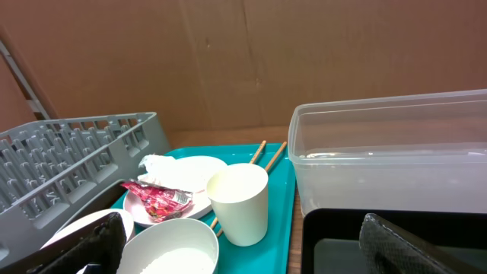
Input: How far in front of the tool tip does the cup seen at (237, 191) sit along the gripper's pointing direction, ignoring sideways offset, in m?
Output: I'd say 0.204 m.
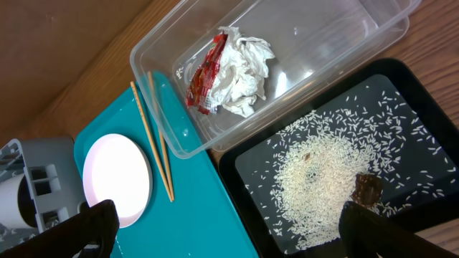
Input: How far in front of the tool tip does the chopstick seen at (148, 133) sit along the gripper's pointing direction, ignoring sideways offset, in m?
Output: I'd say 0.320 m.
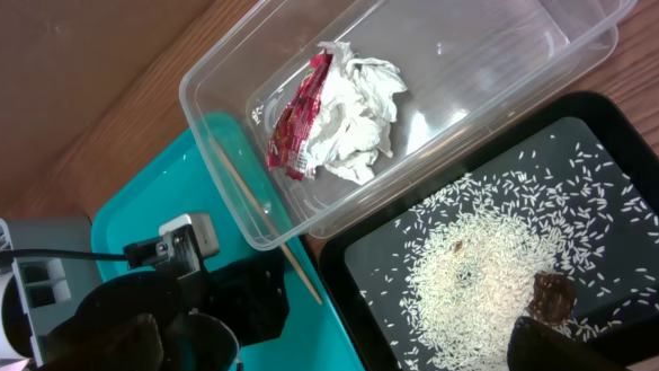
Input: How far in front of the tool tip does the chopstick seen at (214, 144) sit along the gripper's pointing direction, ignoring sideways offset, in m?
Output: I'd say 0.254 m.
